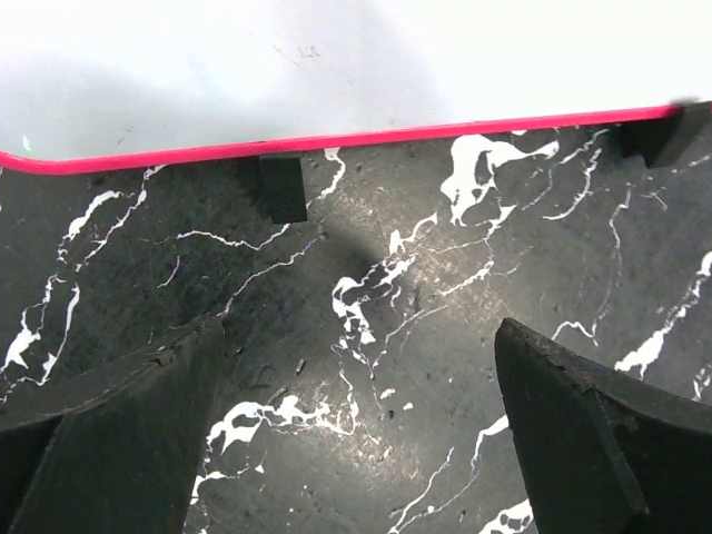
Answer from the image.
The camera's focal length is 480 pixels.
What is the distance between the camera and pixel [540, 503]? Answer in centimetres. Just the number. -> 11.0
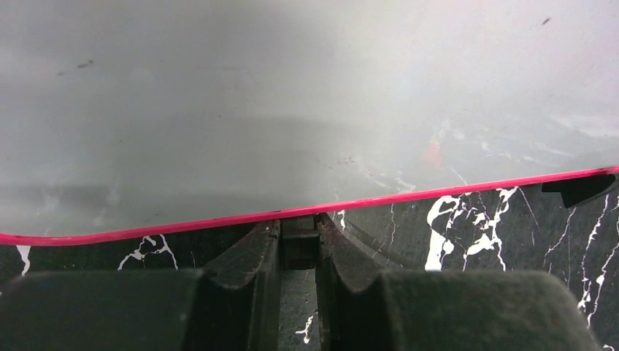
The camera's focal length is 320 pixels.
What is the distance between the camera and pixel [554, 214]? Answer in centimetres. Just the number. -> 19.7
